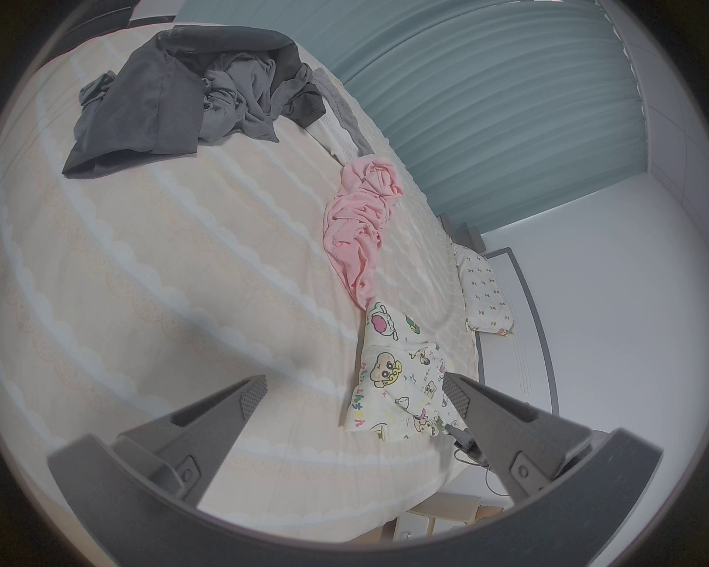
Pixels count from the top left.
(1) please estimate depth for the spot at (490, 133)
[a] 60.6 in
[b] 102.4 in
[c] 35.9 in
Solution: c
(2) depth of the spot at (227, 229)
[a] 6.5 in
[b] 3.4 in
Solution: a
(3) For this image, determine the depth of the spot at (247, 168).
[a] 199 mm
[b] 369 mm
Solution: a
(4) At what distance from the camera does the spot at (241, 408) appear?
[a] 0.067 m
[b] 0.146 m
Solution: a
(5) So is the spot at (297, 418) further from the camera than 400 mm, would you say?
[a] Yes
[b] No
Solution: b
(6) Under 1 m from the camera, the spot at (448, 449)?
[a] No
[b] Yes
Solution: b
